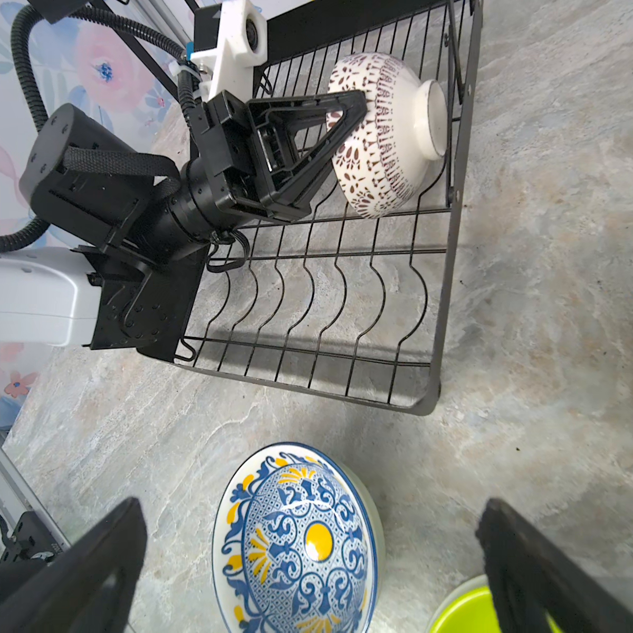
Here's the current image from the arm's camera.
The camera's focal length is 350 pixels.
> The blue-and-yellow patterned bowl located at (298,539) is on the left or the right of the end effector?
left
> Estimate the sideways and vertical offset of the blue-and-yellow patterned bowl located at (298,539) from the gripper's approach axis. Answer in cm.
Move the gripper 1.5 cm left and 17.3 cm down.
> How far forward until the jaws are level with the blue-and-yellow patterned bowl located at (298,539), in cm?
About 10.8 cm along the axis.
